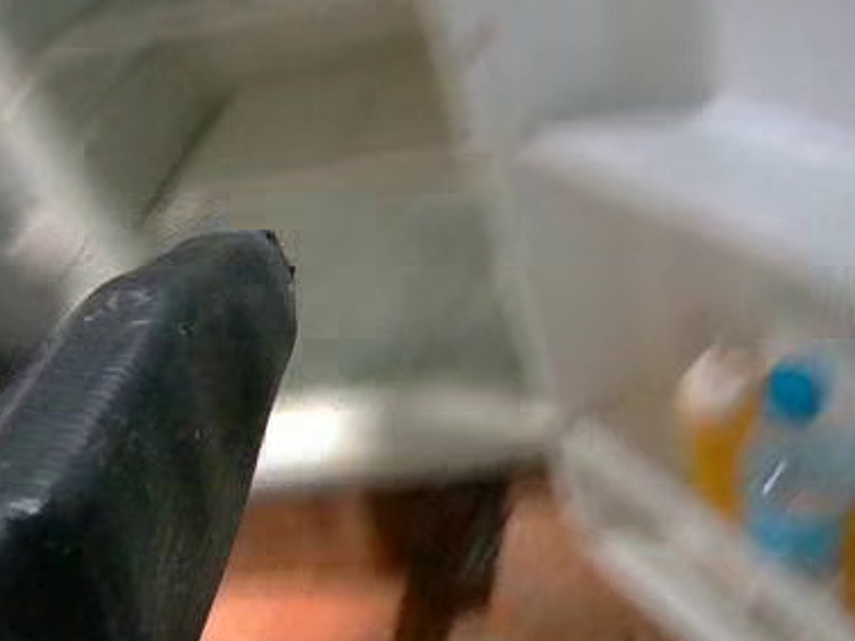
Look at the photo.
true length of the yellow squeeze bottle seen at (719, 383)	93 millimeters
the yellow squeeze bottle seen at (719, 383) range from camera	515 millimeters
